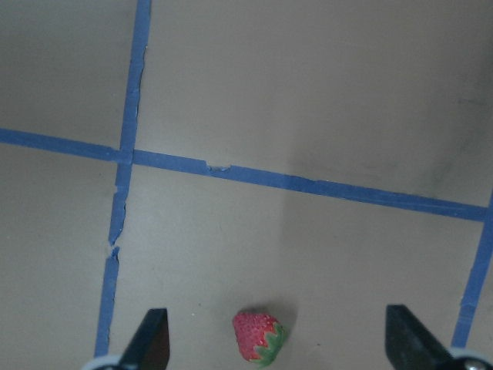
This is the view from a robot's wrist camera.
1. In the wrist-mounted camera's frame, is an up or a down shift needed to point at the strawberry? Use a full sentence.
To face the strawberry head-on, the arm should shift in its camera frame down.
